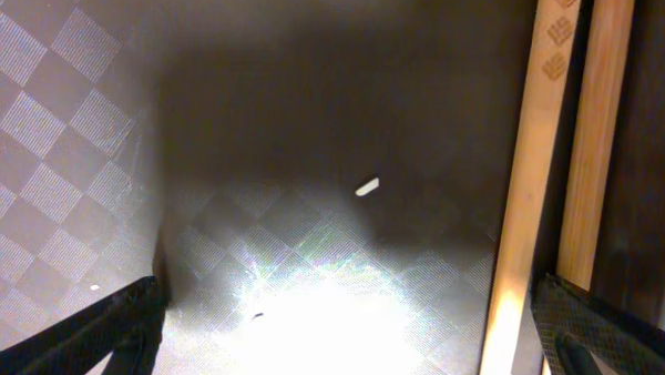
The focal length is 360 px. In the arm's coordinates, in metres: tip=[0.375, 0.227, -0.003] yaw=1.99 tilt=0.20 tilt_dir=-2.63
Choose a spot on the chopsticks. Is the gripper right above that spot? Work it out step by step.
Chopsticks: at (532, 199)
Going straight down, the gripper lands at: (351, 295)
Offset right in the image ≈ 0.045 m
Offset up in the image ≈ 0.030 m
Image right, in the arm's axes = (cos(yaw), sin(yaw)) = (cos(1.99), sin(1.99)) = (-0.407, 0.913)
Image up, in the arm's axes = (-sin(yaw), cos(yaw)) = (-0.913, -0.407)
Move = offset right · image right + offset up · image up = 0.045 · (-0.407, 0.913) + 0.030 · (-0.913, -0.407) = (-0.046, 0.029) m
Goal = tip + move = (0.375, 0.227) + (-0.046, 0.029) = (0.329, 0.256) m
Distance to move = √((-0.046)² + 0.029²) = 0.054 m
Lined up (within 0.02 m)? 0.054 ≥ 0.02, so no
